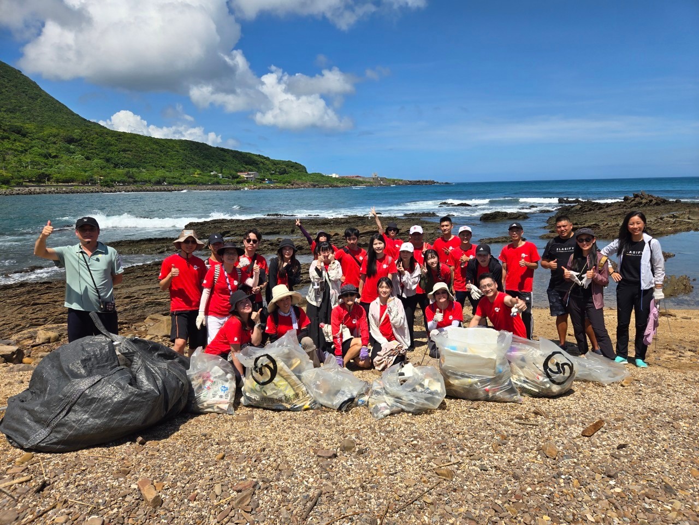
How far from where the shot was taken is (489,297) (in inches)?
195

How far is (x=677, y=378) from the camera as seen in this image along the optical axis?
179 inches

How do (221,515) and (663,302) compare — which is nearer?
(221,515)

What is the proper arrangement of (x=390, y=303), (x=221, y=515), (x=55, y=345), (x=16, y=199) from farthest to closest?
1. (x=16, y=199)
2. (x=55, y=345)
3. (x=390, y=303)
4. (x=221, y=515)

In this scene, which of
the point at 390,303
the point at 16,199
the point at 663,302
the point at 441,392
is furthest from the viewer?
the point at 16,199

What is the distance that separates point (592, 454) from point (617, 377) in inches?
64.9

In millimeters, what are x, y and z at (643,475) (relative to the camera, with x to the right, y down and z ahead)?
(2175, 1573, 2941)

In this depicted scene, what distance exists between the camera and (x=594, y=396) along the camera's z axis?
4.13 metres

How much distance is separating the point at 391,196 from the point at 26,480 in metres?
70.8

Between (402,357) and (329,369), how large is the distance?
1.42 m

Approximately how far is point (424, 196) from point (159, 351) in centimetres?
6794

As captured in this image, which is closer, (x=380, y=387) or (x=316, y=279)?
(x=380, y=387)

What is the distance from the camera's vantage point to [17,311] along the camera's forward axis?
351 inches

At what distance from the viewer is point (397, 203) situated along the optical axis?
5153 centimetres

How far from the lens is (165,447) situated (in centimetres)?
335

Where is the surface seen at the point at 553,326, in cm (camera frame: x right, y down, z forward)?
(384, 120, 749)

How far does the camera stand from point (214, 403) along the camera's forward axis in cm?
396

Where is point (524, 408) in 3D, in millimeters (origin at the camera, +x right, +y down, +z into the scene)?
(1724, 1434, 3918)

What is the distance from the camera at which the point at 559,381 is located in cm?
407

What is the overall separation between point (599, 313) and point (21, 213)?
40.3 metres

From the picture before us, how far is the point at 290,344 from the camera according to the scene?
420 cm

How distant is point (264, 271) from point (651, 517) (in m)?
4.82

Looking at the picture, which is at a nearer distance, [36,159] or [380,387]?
[380,387]
